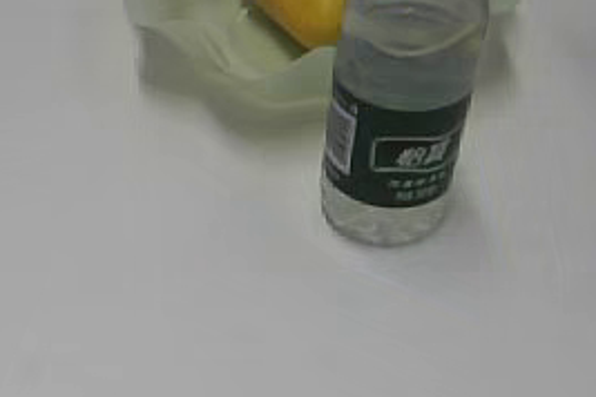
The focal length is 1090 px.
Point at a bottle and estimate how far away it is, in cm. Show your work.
Position in the image: (414, 12)
Endpoints: (343, 27), (478, 54)
Size in pixels = √((478 - 343)² + (54 - 27)²) = 138 px
Physical size ≈ 5.3 cm
Depth = focal length · physical size / size in pixels = 1090 · 5.3 / 138 = 41.9 cm
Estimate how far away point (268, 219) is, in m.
0.50
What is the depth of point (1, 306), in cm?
46.6
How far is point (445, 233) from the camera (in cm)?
49.4
